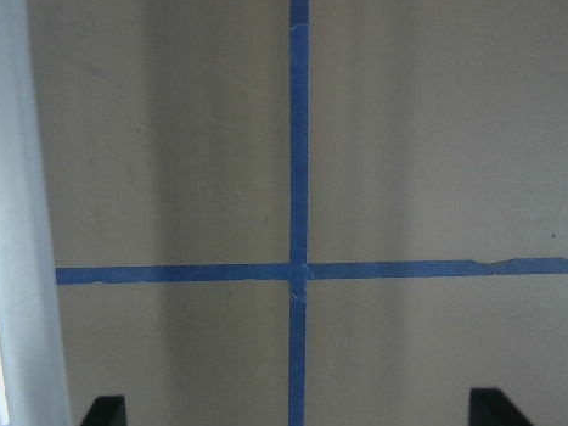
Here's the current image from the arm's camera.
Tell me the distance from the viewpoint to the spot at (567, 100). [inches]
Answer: approx. 12.5in
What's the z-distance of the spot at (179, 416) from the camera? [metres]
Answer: approx. 0.345m
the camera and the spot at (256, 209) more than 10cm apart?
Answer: yes
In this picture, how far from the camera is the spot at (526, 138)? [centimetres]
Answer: approx. 32.0cm
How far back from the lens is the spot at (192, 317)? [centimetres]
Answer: approx. 32.9cm
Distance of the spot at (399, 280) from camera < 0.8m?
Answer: yes
